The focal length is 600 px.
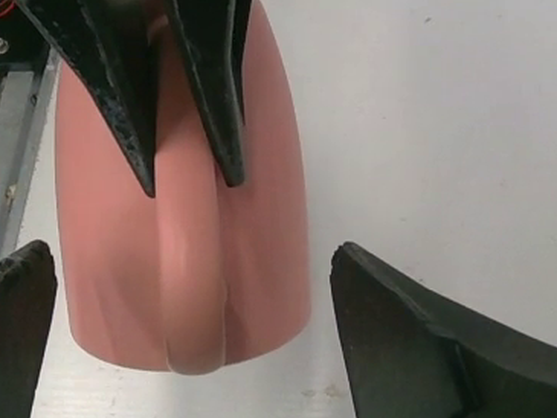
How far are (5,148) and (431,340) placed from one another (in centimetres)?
38.8

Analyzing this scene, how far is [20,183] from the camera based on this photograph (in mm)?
393

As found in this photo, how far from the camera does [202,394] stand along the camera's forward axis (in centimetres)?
33.4

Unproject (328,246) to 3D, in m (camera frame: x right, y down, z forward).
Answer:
(0.030, 0.022, 0.368)

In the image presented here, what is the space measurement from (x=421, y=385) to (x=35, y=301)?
0.266ft

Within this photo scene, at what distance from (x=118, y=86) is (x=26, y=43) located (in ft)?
1.229

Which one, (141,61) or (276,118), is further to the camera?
(276,118)

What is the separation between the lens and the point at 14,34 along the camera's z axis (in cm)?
44.0

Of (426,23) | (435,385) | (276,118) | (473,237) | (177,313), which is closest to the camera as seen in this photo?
(435,385)

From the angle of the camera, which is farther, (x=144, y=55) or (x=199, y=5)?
(x=144, y=55)

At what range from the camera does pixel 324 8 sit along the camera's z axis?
1.459ft

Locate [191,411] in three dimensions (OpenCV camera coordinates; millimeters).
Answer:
(-49, 112, 330)

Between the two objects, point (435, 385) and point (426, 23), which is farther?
point (426, 23)

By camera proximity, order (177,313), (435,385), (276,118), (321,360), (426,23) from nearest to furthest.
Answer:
(435,385) → (177,313) → (276,118) → (321,360) → (426,23)

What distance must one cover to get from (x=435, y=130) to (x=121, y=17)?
312 millimetres

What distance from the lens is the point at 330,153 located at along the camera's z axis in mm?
394

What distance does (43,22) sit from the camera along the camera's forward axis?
0.100m

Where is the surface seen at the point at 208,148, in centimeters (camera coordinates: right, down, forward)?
(-1.6, -1.4, 13.4)

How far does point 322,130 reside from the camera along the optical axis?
40.2cm

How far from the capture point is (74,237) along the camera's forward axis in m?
0.166

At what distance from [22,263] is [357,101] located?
1.054 ft

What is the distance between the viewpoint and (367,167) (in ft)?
1.278

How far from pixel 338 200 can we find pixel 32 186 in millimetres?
205
